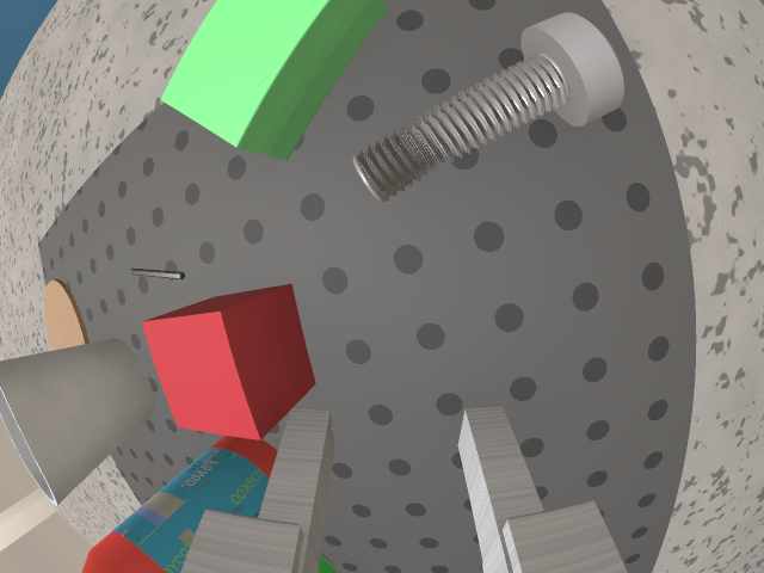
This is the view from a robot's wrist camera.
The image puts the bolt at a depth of 7.1 centimetres.
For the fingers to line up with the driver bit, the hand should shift 10.8 centimetres to the left.
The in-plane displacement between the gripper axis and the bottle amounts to 7.6 centimetres to the left and 2.5 centimetres down.
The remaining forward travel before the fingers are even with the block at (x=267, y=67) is 1.1 centimetres.
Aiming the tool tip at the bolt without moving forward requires 2.5 centimetres to the right and 9.7 centimetres up.
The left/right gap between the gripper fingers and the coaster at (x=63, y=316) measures 24.0 centimetres to the left.
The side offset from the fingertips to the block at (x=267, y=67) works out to 3.6 centimetres to the left.
